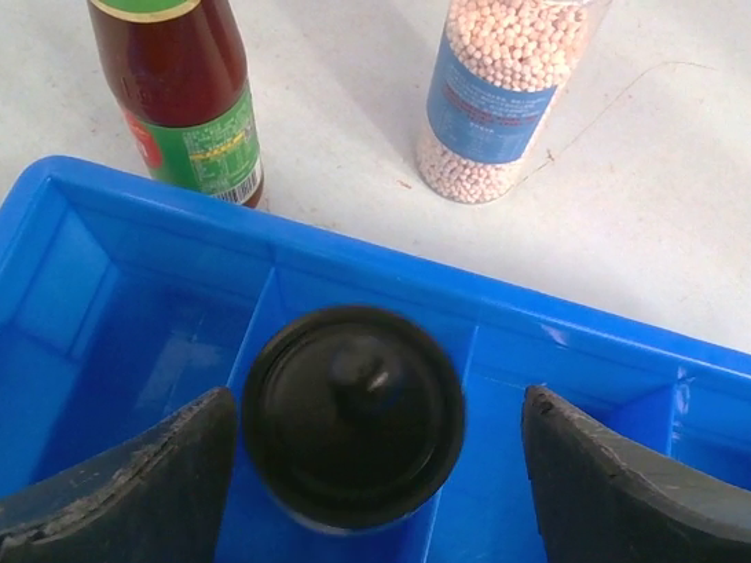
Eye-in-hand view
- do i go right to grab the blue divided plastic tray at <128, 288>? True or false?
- false
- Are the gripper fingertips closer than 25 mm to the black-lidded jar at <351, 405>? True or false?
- true
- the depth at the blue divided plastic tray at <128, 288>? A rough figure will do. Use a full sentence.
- Seen from the camera, the blue divided plastic tray at <128, 288> lies at a depth of 276 mm.
